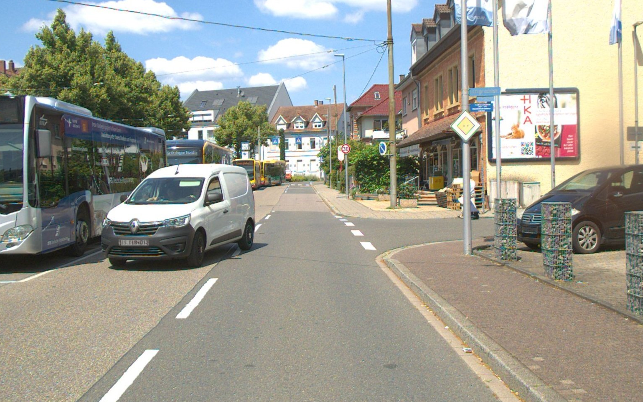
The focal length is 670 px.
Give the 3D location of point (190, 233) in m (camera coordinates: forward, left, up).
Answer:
(11.70, 2.26, -0.54)

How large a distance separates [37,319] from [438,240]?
11.7 metres

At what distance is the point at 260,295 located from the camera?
8991mm

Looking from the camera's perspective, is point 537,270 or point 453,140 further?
point 453,140

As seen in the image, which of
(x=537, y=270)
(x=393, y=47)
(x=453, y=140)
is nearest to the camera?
(x=537, y=270)

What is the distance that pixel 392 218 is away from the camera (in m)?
25.3

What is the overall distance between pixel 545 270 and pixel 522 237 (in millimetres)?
3141

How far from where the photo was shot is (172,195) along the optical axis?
1396cm

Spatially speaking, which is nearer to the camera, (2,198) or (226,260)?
(2,198)

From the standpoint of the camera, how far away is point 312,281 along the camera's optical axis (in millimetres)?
10357

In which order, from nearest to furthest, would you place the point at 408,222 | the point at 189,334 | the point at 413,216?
the point at 189,334 < the point at 408,222 < the point at 413,216

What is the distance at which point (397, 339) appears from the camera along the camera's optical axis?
21.8 ft

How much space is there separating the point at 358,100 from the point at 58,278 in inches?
2715

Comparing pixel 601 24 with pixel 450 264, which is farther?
pixel 601 24

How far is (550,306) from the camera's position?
7.68 meters

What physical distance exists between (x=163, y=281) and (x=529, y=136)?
20811 millimetres

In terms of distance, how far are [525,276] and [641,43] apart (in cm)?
2219

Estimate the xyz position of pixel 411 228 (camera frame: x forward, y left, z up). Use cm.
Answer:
(1999, -266, -78)

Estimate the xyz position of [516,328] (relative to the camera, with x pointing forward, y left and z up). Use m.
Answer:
(6.54, -1.88, -1.17)

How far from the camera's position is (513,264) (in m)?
10.7

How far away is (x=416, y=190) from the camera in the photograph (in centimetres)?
3621

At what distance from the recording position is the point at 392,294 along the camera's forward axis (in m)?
9.06

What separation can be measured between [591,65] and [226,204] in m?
20.1
